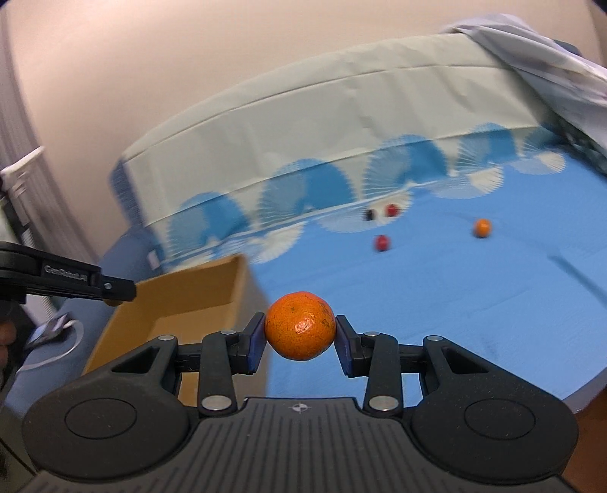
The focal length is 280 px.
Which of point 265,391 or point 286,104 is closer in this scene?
point 265,391

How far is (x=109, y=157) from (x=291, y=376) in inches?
40.41

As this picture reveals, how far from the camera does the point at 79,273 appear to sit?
0.138 meters

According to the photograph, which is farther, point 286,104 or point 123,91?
point 123,91

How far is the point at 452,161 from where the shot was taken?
71.0 centimetres

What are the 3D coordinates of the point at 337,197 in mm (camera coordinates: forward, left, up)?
(771, -101, 159)

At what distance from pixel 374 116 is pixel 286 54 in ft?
1.142

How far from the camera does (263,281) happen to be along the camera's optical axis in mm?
640

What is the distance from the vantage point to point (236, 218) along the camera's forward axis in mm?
791

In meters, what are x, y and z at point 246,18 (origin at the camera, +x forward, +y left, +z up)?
(0.648, 0.173, 0.739)

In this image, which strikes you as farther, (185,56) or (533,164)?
(185,56)

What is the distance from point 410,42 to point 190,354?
0.892 metres

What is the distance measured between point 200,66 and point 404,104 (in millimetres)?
640

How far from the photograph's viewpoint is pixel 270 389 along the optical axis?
39.4 cm

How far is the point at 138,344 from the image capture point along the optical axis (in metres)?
0.503

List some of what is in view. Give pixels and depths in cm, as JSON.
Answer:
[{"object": "orange mandarin", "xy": [299, 330], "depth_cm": 12.2}, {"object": "box", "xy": [182, 299], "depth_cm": 56.2}]

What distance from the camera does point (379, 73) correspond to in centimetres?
64.0

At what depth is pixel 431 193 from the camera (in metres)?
0.691
